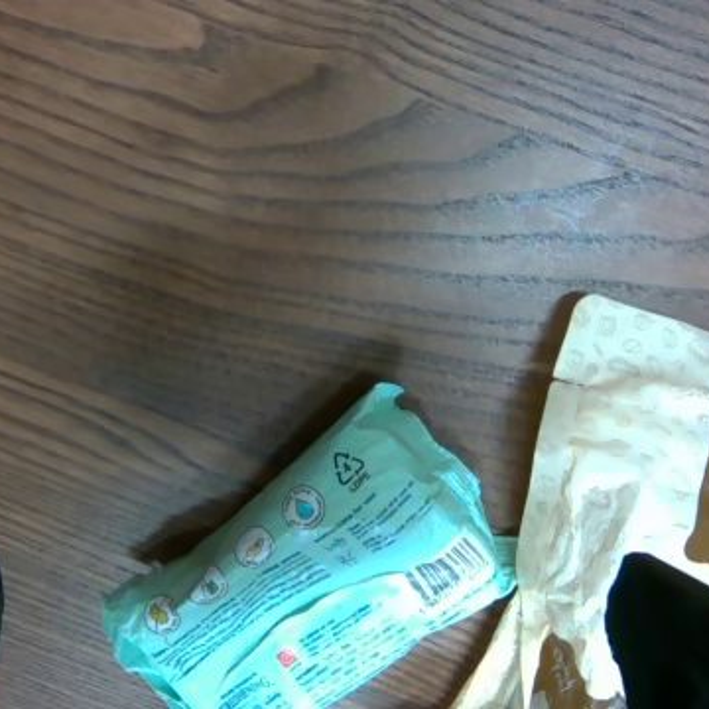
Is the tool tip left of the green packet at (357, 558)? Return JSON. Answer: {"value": true}
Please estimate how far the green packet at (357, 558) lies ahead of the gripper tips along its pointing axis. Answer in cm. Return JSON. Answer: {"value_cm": 7.7}
